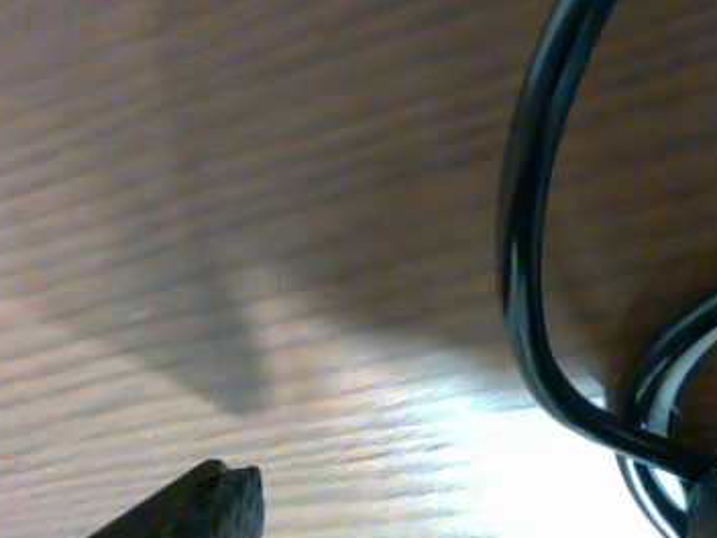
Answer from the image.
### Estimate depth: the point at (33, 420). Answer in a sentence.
The point at (33, 420) has a depth from the camera of 12.6 centimetres.

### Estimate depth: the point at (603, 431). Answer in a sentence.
The point at (603, 431) has a depth from the camera of 8.9 centimetres.

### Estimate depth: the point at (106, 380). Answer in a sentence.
The point at (106, 380) has a depth from the camera of 11.7 centimetres.

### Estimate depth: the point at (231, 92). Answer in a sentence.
The point at (231, 92) has a depth from the camera of 9.0 centimetres.

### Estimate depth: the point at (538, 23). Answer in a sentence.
The point at (538, 23) has a depth from the camera of 7.5 centimetres.

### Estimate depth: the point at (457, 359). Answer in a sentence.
The point at (457, 359) has a depth from the camera of 9.6 centimetres.

